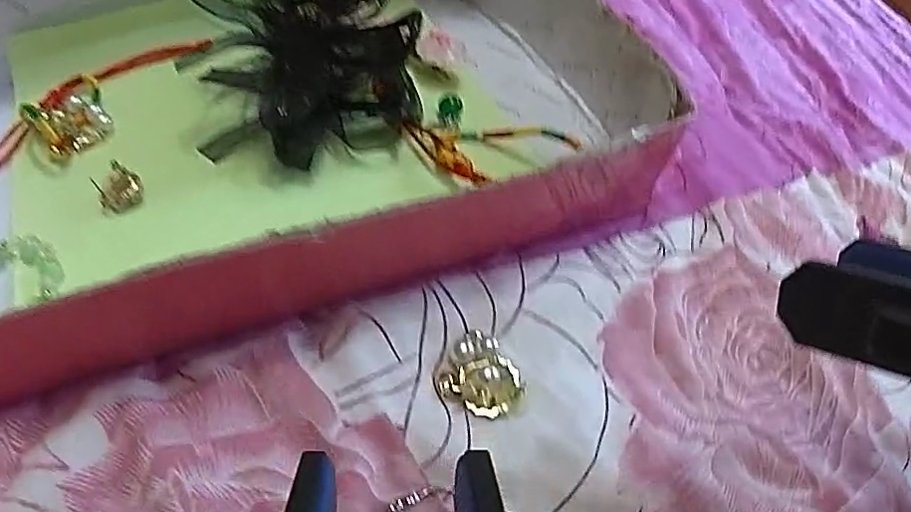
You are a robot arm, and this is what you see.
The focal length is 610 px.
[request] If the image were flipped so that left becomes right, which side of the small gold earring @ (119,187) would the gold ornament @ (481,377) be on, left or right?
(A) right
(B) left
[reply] B
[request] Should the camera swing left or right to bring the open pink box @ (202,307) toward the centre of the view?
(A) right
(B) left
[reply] B
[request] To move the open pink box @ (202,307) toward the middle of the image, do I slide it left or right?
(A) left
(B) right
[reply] B
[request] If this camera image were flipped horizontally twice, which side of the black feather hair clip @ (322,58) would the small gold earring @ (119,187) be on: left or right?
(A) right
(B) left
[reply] B
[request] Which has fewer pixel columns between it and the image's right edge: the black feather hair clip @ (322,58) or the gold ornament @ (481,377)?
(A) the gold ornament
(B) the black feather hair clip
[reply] A
